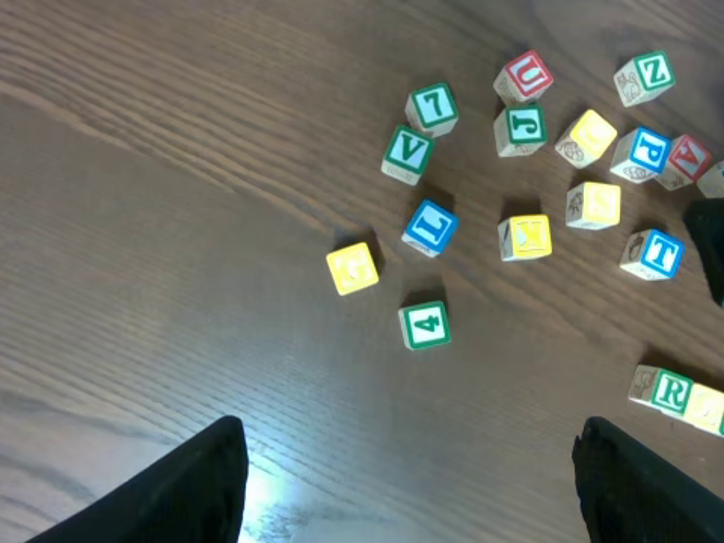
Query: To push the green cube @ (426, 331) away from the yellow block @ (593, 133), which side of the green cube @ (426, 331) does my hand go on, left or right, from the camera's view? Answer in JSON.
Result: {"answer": "right"}
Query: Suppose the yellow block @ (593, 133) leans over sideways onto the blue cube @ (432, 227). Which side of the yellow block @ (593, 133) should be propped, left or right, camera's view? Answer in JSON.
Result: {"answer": "left"}
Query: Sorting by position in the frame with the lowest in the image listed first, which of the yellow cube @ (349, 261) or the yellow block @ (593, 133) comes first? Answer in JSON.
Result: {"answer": "the yellow cube"}
